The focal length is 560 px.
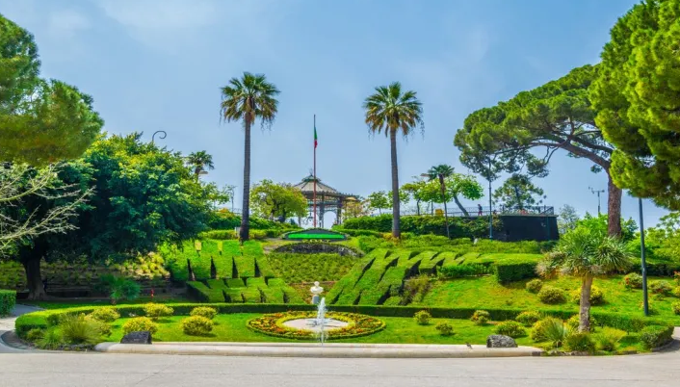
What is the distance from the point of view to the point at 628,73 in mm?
16750

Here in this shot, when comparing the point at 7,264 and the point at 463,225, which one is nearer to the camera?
the point at 7,264

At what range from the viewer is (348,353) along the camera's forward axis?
14.5 meters

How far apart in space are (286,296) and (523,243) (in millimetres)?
19517

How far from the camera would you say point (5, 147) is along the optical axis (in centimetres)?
1643

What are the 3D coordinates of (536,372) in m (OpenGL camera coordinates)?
(4.02, -3.67, -11.44)

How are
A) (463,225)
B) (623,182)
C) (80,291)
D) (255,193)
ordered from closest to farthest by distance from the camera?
(623,182), (80,291), (463,225), (255,193)

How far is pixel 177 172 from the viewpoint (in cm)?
3395

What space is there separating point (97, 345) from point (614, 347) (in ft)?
47.5

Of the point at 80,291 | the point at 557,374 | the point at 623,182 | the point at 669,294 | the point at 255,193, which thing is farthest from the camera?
the point at 255,193

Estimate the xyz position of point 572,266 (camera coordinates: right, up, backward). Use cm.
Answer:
(745, -233, -1782)

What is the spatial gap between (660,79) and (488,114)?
2632 cm

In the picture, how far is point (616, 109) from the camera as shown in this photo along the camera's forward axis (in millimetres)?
18709

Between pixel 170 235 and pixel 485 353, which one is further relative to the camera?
pixel 170 235

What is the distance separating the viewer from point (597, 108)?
762 inches

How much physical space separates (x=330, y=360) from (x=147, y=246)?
16.9 metres

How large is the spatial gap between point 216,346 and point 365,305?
9.42 meters

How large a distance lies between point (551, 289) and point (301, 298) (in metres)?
11.4

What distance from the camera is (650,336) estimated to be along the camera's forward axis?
54.2 ft

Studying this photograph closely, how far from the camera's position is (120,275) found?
104 ft

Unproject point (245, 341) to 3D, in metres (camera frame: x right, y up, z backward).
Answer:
(-2.92, -4.55, -17.15)

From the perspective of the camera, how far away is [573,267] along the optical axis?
58.4 feet

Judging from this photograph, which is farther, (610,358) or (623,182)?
(623,182)
